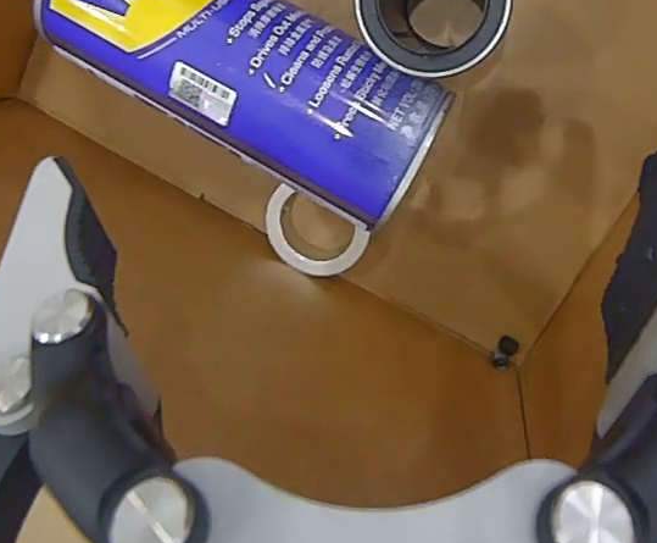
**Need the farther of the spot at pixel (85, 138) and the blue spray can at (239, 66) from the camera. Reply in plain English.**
Of the pair the spot at pixel (85, 138) and the blue spray can at (239, 66), the one farther out is the spot at pixel (85, 138).

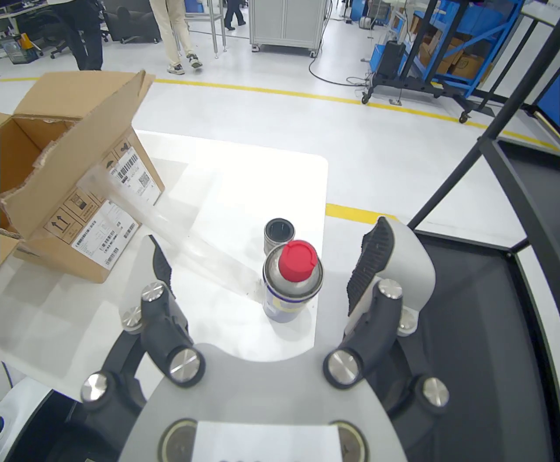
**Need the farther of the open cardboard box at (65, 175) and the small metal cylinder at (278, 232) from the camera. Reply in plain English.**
Of the pair the open cardboard box at (65, 175) and the small metal cylinder at (278, 232), the one farther out is the small metal cylinder.

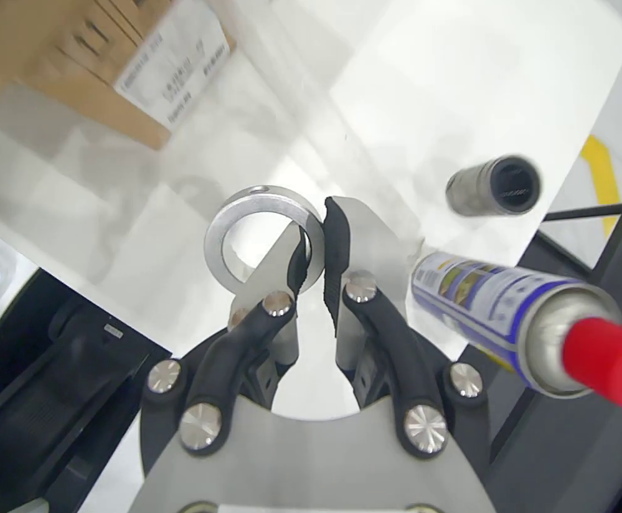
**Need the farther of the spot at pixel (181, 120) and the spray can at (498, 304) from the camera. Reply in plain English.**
Of the pair the spot at pixel (181, 120) and the spray can at (498, 304), the one farther out is the spot at pixel (181, 120).

